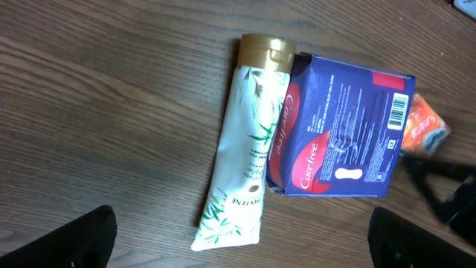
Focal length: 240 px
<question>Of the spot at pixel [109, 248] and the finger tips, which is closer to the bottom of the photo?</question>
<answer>the spot at pixel [109, 248]</answer>
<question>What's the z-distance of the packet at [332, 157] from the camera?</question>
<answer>8.3 in</answer>
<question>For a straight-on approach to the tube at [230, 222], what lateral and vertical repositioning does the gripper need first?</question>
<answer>left: 0.3 in; down: 4.1 in</answer>
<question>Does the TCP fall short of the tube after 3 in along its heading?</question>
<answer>yep</answer>
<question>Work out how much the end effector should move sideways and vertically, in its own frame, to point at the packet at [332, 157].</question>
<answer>right: 3.2 in; down: 1.5 in</answer>
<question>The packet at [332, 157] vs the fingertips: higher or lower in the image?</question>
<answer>higher</answer>
